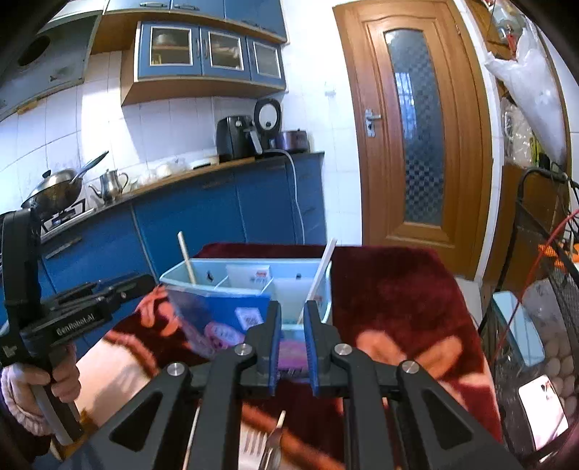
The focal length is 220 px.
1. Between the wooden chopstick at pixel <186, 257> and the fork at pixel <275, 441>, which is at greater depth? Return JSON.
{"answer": "wooden chopstick"}
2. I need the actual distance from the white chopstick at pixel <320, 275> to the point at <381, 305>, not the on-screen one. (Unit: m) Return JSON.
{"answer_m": 0.147}
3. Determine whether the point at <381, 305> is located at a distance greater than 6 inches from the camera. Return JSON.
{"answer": true}
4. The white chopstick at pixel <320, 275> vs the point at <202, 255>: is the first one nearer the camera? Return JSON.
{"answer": true}
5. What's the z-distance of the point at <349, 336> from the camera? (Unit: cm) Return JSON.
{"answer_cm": 25.7}
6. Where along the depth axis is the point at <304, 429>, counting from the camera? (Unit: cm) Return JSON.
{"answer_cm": 15.4}
